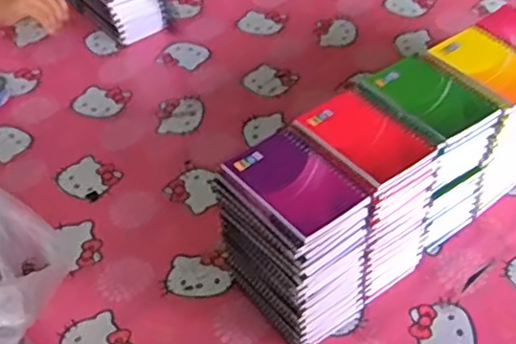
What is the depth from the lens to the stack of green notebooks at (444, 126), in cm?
79.9
